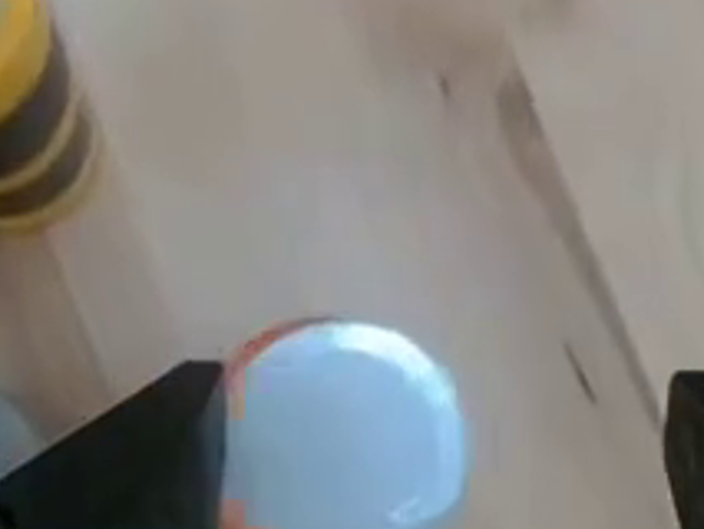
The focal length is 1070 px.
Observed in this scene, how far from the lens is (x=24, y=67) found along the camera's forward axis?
0.153 m

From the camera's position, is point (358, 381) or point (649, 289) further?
point (649, 289)

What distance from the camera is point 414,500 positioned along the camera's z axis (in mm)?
116

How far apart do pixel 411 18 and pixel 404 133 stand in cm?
2.6

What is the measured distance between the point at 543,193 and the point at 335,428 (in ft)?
0.408

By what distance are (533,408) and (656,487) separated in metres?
0.030

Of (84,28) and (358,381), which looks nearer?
(358,381)

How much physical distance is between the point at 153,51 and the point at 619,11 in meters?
0.103

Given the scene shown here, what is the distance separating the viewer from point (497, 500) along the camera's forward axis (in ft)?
0.709

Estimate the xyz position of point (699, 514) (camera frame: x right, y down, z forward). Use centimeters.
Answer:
(3.2, 2.3, 9.9)

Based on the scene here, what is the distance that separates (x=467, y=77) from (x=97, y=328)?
0.094m

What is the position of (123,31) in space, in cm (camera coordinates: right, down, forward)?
(-4.8, -4.9, 22.5)

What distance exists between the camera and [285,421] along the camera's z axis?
11.6 centimetres

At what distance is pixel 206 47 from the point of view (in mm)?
226

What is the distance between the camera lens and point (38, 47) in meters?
0.154

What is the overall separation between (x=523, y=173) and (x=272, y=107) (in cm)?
5.5

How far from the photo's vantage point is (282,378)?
11.7cm

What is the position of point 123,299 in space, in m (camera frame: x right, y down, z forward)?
(-0.046, 0.007, 0.215)

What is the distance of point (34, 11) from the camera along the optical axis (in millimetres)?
149

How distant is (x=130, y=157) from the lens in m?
0.220
